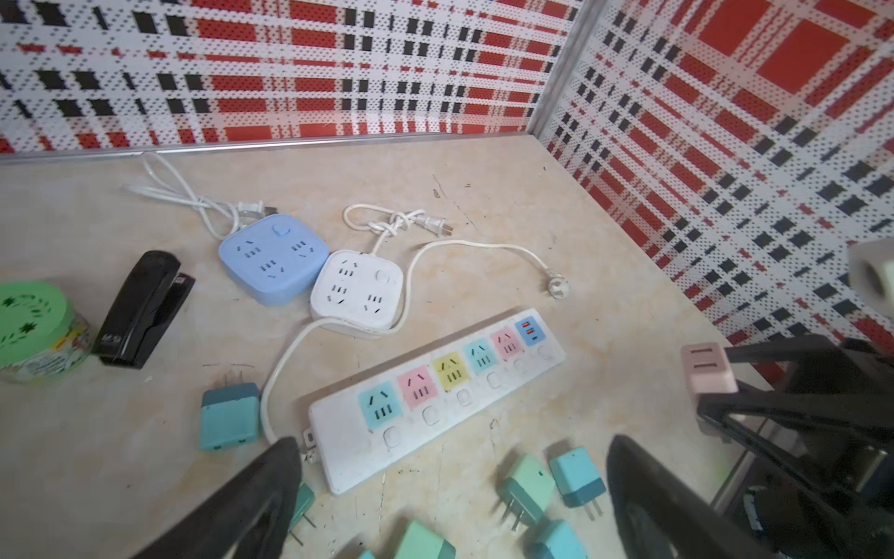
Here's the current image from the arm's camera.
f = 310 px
**Which of the plug seen at column 709, row 368 and the black stapler seen at column 141, row 309 is the camera farther from?**
The black stapler.

**how long is the strip seen at column 338, row 436**
Roughly 29.7 cm.

